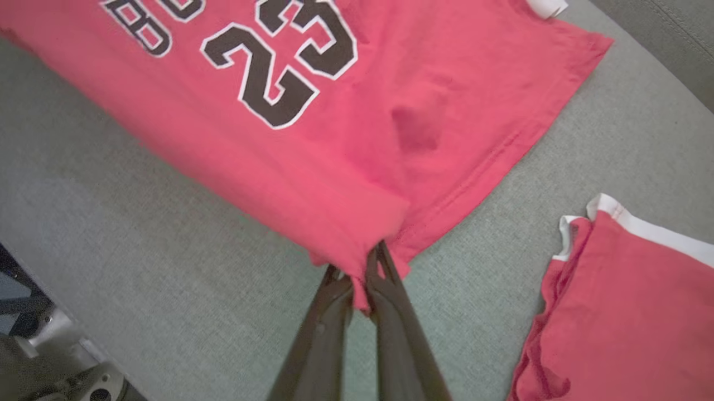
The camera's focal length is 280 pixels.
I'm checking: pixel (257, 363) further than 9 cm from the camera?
yes

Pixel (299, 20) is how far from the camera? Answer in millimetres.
roughly 184 mm

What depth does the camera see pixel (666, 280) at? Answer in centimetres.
roughly 15.8 cm

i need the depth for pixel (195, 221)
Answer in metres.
roughly 0.173 m

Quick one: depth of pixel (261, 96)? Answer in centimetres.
roughly 17.5 cm

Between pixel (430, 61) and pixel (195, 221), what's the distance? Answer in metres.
roughly 0.191 m

